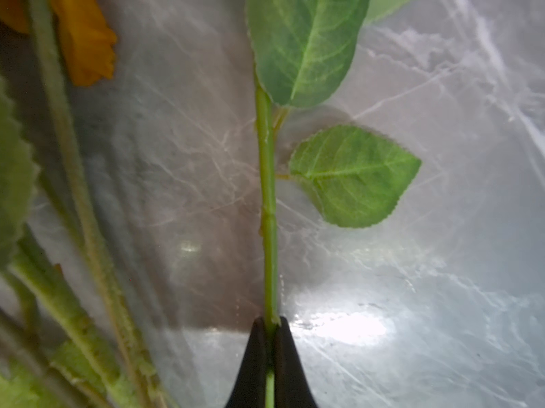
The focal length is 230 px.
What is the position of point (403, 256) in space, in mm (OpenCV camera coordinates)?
(55, 21, 97)

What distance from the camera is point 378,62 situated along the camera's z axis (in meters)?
0.08

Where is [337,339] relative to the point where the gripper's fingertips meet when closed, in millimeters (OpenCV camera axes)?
(29, 8, 7)

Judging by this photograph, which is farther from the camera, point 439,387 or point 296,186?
point 439,387

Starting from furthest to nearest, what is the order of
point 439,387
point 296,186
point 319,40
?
1. point 439,387
2. point 296,186
3. point 319,40

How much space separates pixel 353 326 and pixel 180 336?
0.248 ft

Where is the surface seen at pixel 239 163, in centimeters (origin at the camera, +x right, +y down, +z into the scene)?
(-1.3, -1.5, 8.7)

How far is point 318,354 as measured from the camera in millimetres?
104

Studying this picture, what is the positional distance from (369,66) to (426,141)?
3.5 cm

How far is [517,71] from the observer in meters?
0.09

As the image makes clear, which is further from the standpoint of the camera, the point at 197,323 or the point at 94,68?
the point at 197,323

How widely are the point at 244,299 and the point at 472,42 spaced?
0.418ft

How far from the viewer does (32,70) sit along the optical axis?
78 mm

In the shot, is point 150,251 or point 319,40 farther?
point 150,251

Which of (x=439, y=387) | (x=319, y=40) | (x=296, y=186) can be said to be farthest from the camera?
(x=439, y=387)

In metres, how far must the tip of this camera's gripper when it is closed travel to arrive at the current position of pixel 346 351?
0.04

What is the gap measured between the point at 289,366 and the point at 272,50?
0.09 meters

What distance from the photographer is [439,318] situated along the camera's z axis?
104 mm

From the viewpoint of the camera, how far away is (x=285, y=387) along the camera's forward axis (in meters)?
0.06

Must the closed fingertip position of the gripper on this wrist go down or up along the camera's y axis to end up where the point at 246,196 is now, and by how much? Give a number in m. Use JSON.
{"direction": "up", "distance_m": 0.052}

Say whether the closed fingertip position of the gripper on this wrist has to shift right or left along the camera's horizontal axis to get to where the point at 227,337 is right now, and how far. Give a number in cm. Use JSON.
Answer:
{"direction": "left", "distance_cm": 2.0}

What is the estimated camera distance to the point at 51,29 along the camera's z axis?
65mm

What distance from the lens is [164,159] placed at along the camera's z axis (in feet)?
0.28

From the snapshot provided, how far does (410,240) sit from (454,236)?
19 millimetres

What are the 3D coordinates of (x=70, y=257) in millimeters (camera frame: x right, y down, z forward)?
(-81, 20, 91)

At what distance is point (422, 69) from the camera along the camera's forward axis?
0.08 metres

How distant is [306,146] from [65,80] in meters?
0.09
